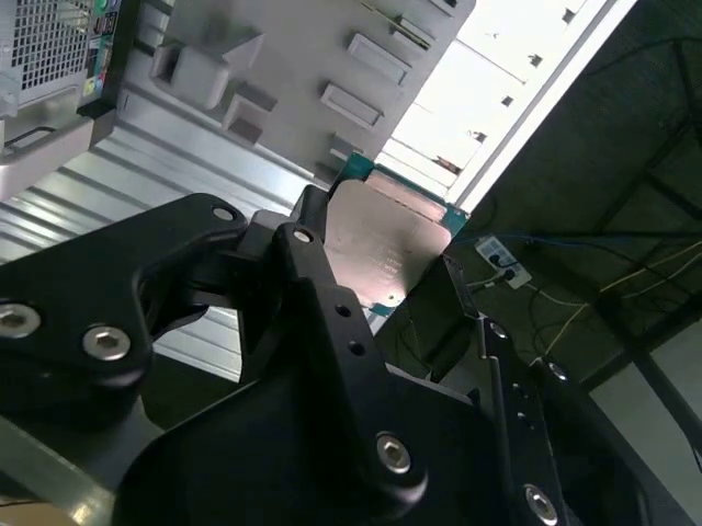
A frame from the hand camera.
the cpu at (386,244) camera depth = 15.1 cm
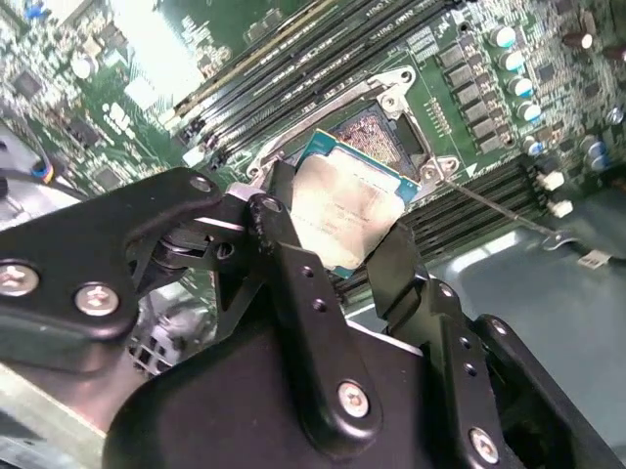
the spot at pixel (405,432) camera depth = 7.1 cm
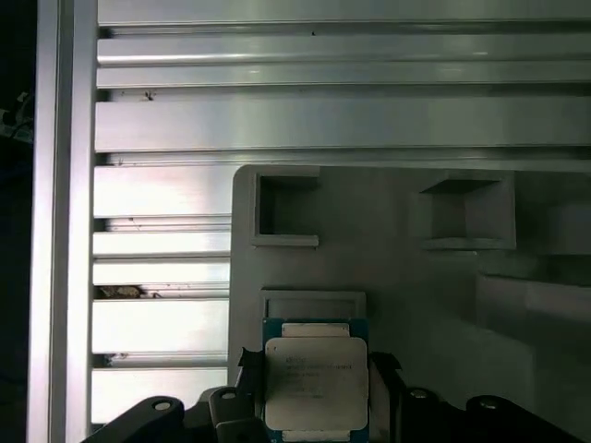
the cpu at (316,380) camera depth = 15.0 cm
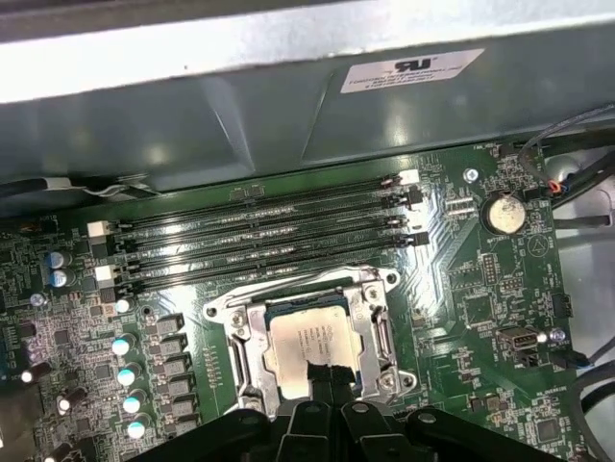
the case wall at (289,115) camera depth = 10.7 cm
